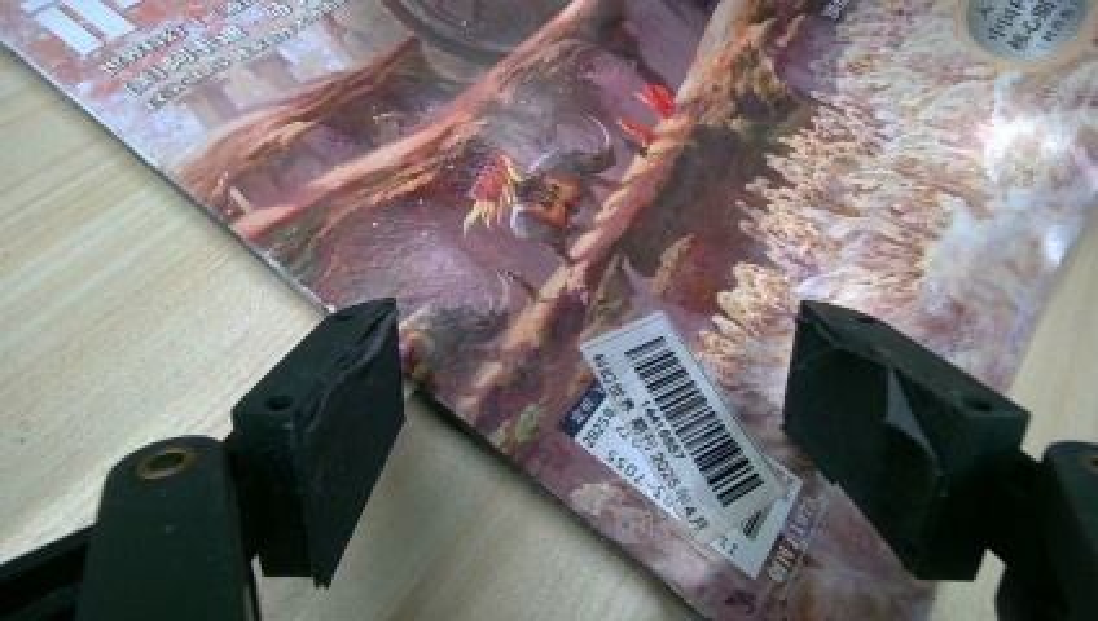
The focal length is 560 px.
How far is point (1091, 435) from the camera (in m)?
0.11
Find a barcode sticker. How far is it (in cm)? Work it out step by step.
Position in the image: (708, 461)
Edge pixels: (621, 329), (744, 521)
Span in pixels = √((744 - 621)² + (521 - 329)²) = 228 px
Real span ≈ 4.0 cm
Distance = focal length × real span / span in pixels = 560 × 4.0 / 228 = 9.8 cm
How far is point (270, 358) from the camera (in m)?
0.11
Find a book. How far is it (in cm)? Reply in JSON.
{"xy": [563, 169], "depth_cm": 12.9}
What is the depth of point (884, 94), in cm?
15.2
